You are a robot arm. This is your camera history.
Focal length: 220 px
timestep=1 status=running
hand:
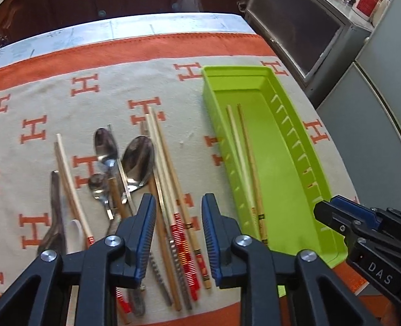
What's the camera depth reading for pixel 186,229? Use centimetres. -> 23.5
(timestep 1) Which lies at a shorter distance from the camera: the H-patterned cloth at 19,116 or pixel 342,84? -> H-patterned cloth at 19,116
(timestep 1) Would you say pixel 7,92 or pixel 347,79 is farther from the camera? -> pixel 347,79
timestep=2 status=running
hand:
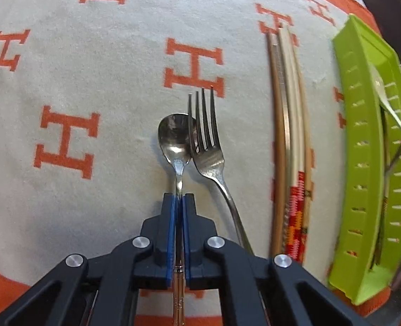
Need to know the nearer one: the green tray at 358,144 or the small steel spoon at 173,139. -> small steel spoon
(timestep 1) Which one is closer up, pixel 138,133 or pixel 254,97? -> pixel 138,133
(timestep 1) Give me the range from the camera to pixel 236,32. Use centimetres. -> 42.8
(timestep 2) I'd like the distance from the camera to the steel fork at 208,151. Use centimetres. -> 14.2
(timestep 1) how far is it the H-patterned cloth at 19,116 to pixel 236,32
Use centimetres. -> 47.3
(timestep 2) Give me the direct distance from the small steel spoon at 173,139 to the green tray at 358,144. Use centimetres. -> 17.6
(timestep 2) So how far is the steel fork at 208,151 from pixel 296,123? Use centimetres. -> 8.4
